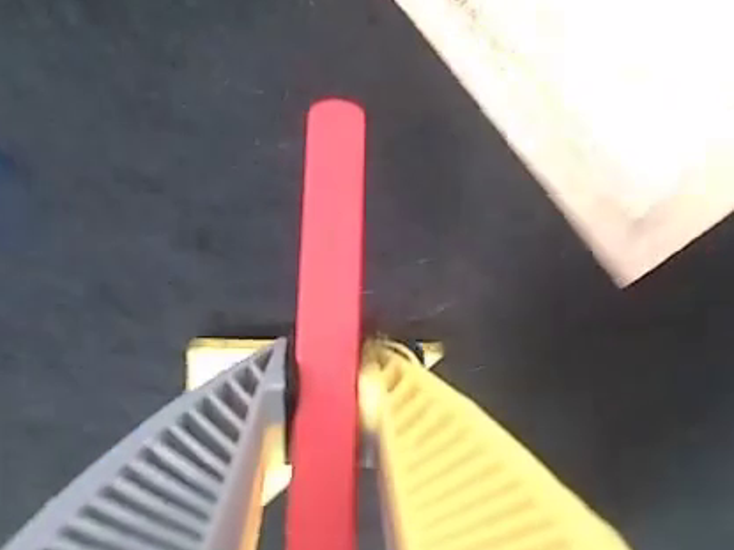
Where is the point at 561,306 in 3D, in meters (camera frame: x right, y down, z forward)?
(0.055, 0.009, 0.227)

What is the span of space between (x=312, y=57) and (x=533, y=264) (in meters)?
0.083

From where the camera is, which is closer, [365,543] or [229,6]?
[229,6]

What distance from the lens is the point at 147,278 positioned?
0.753 ft

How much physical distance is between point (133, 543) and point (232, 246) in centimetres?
14.4

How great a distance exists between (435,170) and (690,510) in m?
0.133

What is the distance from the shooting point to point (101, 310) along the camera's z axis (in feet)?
0.767

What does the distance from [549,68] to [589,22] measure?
1.4cm

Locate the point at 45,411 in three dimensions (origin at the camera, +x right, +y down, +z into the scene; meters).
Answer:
(-0.099, 0.042, 0.247)

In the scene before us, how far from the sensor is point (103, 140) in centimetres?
21.6

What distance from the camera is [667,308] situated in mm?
226

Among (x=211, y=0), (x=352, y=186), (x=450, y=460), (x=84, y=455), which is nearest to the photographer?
(x=450, y=460)

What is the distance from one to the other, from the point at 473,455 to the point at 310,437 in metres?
0.033

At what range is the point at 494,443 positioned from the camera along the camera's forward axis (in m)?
0.107

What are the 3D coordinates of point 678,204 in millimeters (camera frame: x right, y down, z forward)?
(84, -19, 215)

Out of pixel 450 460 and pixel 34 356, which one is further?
pixel 34 356

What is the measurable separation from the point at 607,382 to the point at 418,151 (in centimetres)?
8.9

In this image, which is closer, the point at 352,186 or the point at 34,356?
the point at 352,186

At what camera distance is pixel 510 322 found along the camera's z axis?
0.229m

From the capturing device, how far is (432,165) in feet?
0.701

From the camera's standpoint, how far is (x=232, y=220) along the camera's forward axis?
0.223 meters

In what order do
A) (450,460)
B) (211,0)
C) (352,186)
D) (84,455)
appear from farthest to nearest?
(84,455), (211,0), (352,186), (450,460)

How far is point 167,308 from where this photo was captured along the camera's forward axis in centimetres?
23.3
